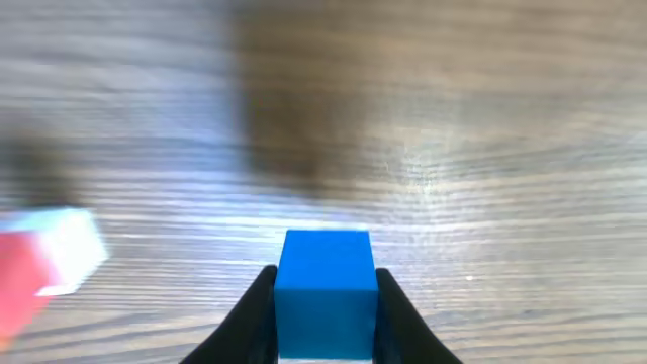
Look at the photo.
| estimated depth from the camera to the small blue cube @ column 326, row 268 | 88 mm. |
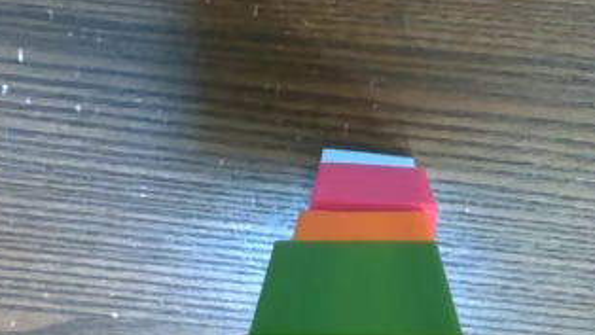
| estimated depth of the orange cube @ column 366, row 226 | 117 mm. |
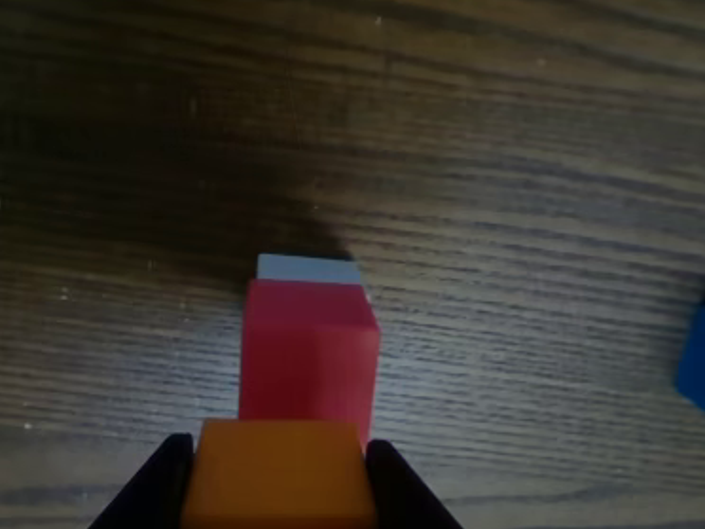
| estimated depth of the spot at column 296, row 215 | 161 mm. |
